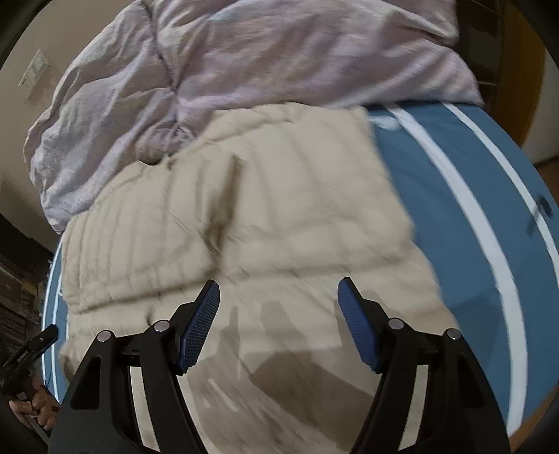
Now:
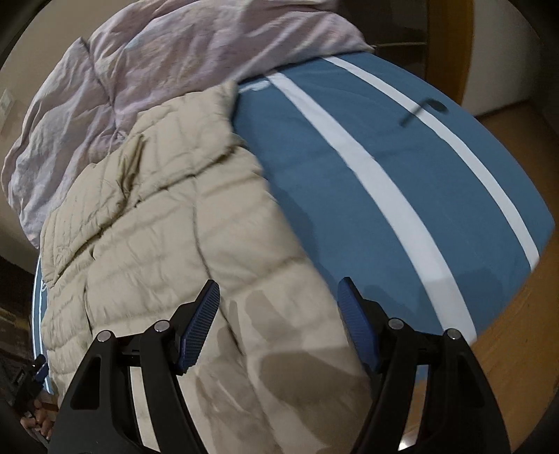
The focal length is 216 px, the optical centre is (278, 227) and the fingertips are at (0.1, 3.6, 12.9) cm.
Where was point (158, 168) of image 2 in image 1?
[275, 230]
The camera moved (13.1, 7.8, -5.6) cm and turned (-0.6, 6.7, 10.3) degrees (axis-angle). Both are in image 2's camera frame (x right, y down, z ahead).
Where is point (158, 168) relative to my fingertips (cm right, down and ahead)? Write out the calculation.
Same point in image 1: (275, 230)
Lens distortion: too large to triangulate
Depth by eye ≈ 23.7 cm
Right of the camera ≈ -15.4 cm
Down from the camera ≈ -7.5 cm
Offset = (right, down, depth) − fingertips = (-15.4, -7.5, 23.7) − (0.1, 3.6, 12.9) = (-15.5, -11.1, 10.8) cm
Would closing now pinch that exact spot? no
